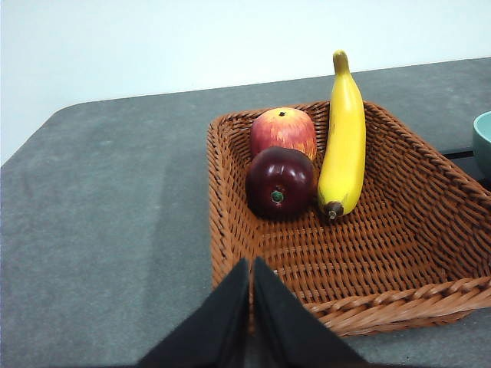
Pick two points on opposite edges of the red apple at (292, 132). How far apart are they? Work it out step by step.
Real size ≈ 6.5 cm
Edge pixels: (251, 129), (315, 135)
Size in pixels = √((315 − 251)² + (135 − 129)²) = 64 px
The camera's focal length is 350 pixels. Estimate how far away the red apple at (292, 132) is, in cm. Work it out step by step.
Depth = focal length × real size ÷ size in pixels = 350 × 6.5 ÷ 64 = 35.5 cm
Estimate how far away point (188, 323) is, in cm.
8.1
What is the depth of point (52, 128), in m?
0.587
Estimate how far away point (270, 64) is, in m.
0.678
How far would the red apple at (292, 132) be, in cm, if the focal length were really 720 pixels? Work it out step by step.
Depth = focal length × real size ÷ size in pixels = 720 × 6.5 ÷ 64 = 73.1 cm
